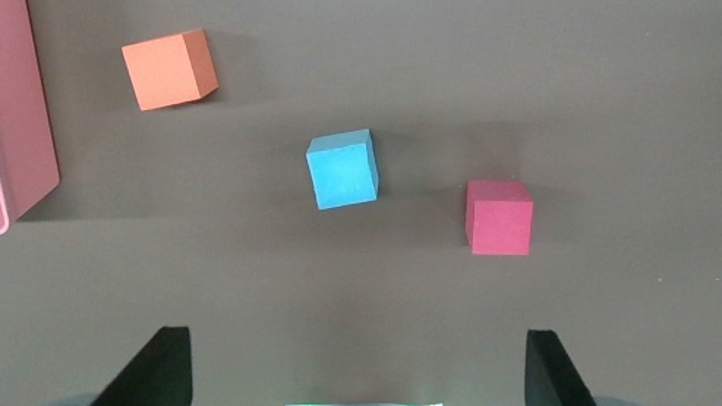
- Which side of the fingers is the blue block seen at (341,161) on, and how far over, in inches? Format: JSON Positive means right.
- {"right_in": -1.7}
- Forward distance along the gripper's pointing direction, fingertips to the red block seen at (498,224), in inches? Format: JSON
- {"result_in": 15.8}
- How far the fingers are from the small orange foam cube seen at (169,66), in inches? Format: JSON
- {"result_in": 16.9}
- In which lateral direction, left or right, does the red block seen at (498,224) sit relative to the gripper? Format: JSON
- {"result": "right"}
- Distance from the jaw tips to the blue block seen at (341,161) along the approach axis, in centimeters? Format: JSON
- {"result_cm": 38.8}
